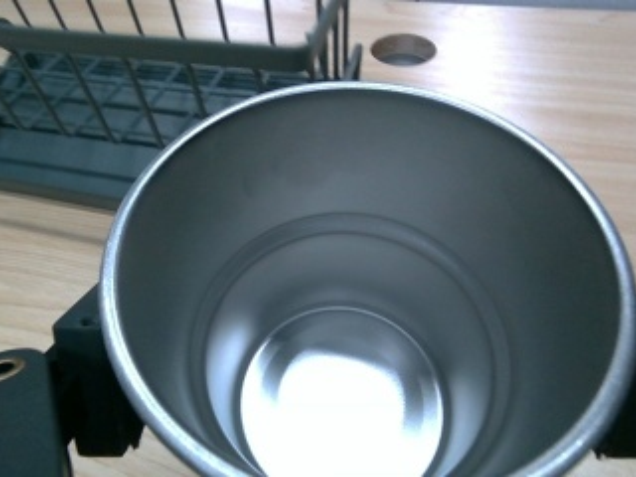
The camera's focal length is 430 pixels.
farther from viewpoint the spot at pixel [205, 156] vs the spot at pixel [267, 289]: the spot at pixel [267, 289]
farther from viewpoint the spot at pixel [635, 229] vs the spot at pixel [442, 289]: the spot at pixel [635, 229]
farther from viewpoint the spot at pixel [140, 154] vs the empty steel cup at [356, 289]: the spot at pixel [140, 154]
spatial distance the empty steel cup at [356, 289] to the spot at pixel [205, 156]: 5.1 centimeters
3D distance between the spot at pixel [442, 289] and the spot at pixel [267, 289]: 3.9 centimeters
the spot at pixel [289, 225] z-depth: 9.3 centimeters
